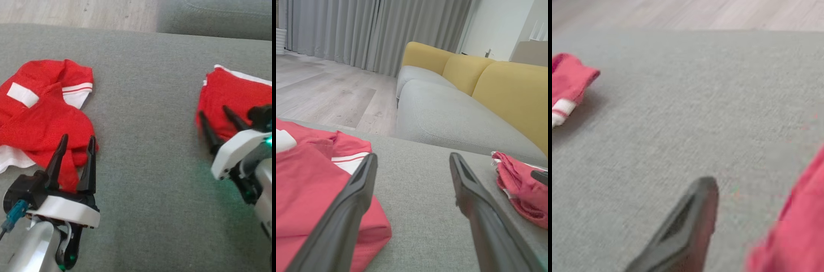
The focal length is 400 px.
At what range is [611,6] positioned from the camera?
1710mm

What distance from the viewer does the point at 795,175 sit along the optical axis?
0.641 ft

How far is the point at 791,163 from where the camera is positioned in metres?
0.202

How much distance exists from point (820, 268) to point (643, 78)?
0.261 meters

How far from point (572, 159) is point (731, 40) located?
0.159m

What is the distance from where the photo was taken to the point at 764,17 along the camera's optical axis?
1.174 metres

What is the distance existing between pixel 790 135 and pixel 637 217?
93 millimetres

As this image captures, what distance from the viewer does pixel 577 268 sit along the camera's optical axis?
0.702ft

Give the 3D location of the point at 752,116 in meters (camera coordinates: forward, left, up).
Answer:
(0.248, -0.039, 0.012)

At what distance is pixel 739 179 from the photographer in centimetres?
20.9

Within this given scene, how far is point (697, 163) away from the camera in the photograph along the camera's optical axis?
23.3 cm

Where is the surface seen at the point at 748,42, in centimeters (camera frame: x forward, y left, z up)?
(33.2, -5.0, 7.7)

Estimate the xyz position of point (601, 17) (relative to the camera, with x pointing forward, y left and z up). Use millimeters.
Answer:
(1665, 313, 446)

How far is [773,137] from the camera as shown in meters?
0.224

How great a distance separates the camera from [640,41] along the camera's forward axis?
1.361 ft
